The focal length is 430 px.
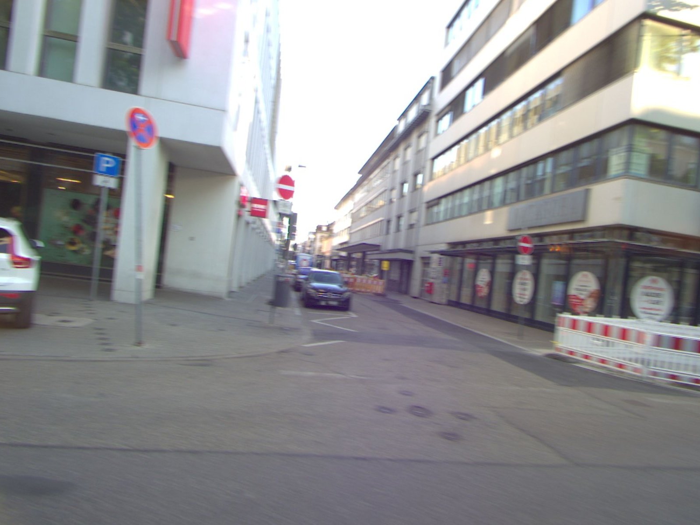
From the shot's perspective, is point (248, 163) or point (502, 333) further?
point (248, 163)

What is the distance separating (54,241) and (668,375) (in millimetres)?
16373

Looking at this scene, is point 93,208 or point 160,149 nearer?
point 160,149

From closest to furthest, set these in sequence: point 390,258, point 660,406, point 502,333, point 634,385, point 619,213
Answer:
point 660,406, point 634,385, point 619,213, point 502,333, point 390,258

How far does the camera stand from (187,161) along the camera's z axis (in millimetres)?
12480

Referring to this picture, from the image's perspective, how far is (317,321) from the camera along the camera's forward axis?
41.6 feet

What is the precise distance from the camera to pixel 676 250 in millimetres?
13715

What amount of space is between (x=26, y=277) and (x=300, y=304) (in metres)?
12.0

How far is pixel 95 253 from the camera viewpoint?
13.5m

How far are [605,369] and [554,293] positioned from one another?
6.01 metres

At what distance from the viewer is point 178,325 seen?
872cm

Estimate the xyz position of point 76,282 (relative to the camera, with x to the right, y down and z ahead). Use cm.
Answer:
(-793, 58, 1285)

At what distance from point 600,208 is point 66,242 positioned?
1648cm

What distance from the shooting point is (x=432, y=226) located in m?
29.1

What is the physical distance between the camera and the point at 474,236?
2236 centimetres

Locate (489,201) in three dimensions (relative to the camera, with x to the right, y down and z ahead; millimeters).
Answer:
(8045, -3377, 24544)

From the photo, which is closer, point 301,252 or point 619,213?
point 619,213

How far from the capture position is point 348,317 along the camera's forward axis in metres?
14.7

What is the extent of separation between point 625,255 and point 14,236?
14.9 m

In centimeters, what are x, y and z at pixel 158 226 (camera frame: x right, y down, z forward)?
(-482, -86, 1114)

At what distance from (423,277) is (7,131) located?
24261 millimetres

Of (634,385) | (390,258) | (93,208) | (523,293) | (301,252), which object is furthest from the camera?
(390,258)

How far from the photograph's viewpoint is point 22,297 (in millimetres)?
6405
